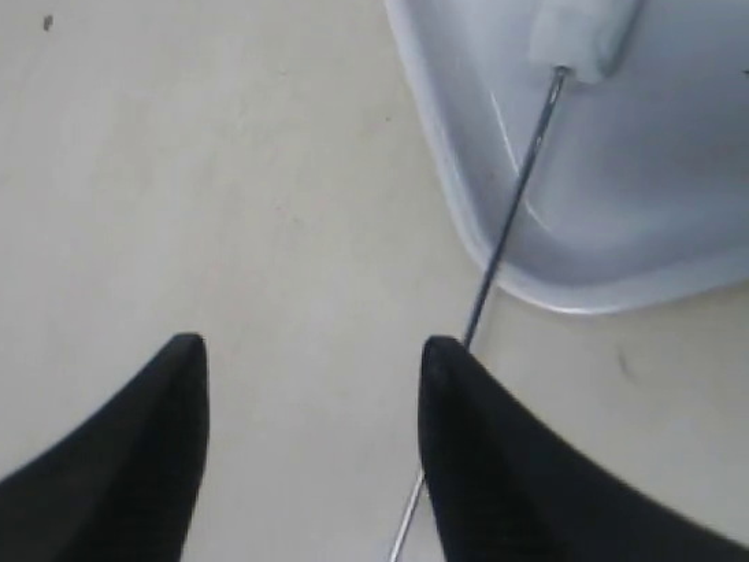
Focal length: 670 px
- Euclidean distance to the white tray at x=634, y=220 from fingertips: 93 mm
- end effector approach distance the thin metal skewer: 77 mm
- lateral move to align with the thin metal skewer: 64 mm to the right
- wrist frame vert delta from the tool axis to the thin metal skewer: 40 mm up
